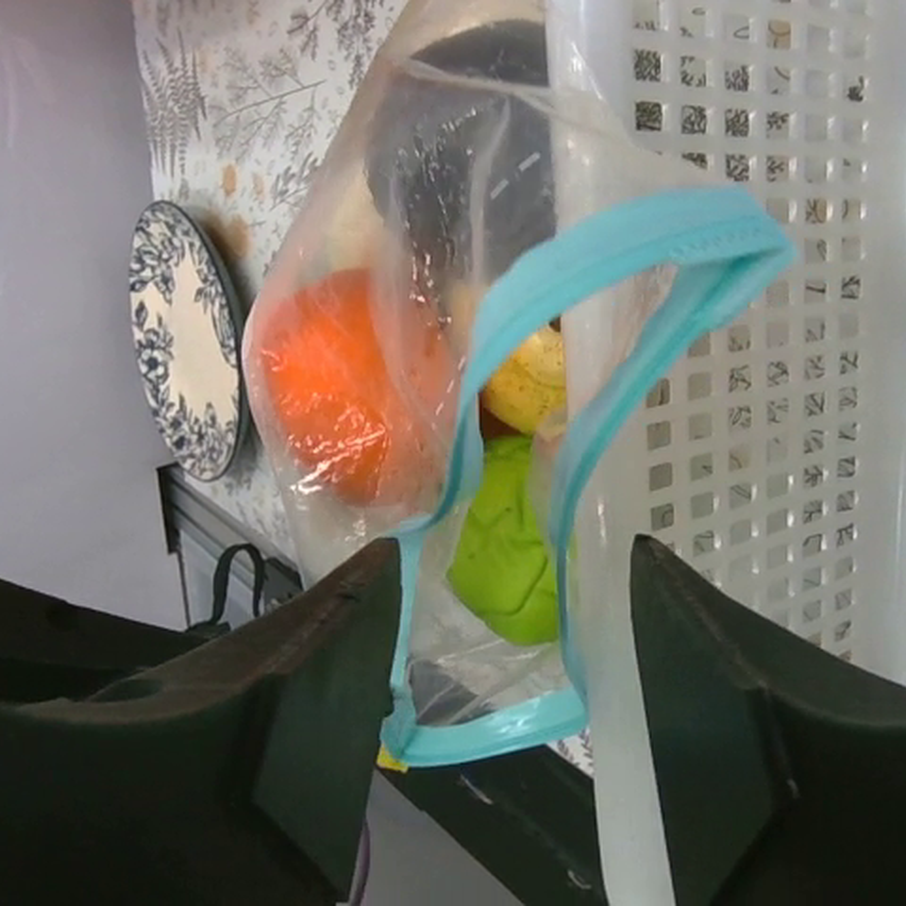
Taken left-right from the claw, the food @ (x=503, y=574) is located 4 millimetres left.
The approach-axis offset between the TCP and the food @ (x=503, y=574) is 37 millimetres.
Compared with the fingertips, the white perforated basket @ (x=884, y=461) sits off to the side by 111 millimetres right.
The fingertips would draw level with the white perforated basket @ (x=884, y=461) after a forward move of 62 millimetres.
